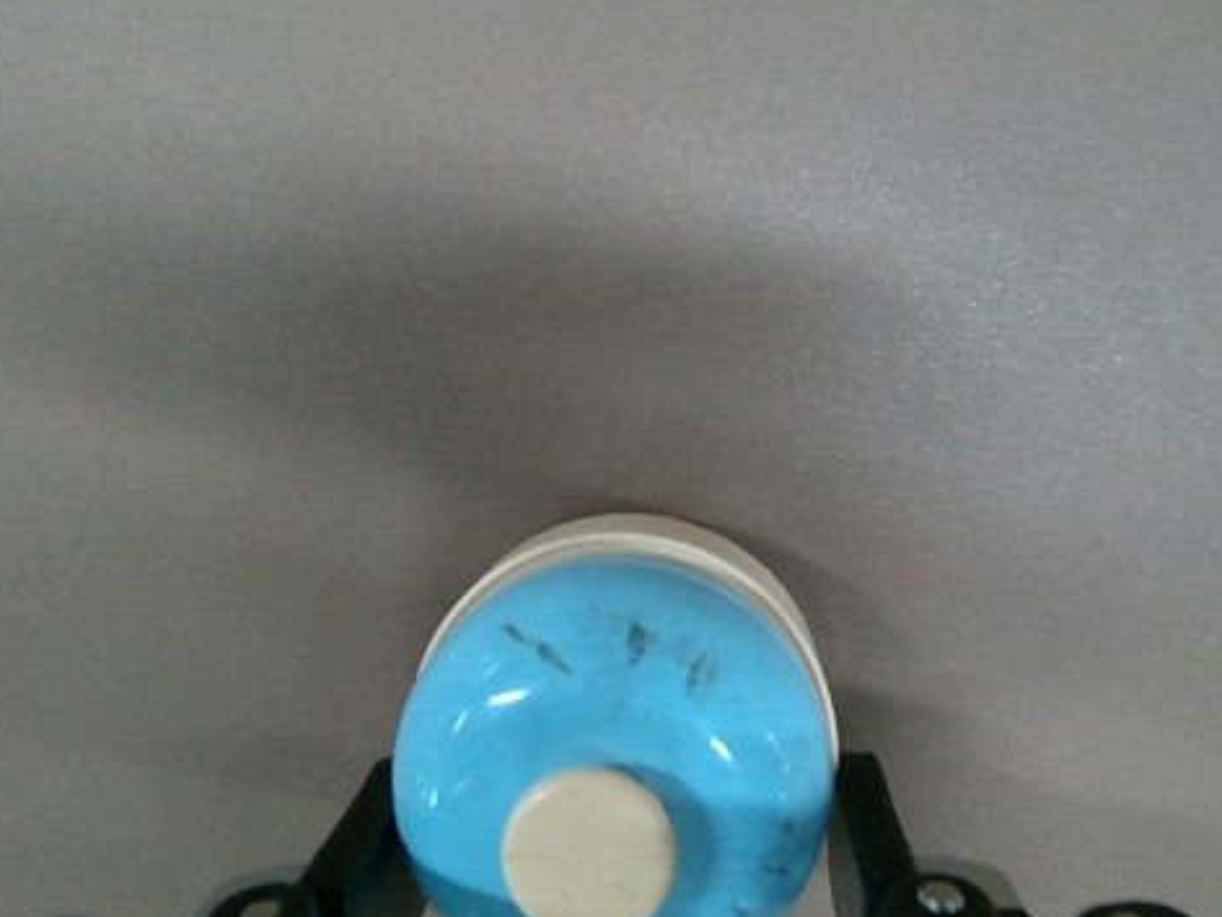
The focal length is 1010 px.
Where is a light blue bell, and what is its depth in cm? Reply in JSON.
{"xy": [614, 786], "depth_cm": 10.9}
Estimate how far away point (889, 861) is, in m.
0.123
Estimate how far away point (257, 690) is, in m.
0.164
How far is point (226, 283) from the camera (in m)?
0.156
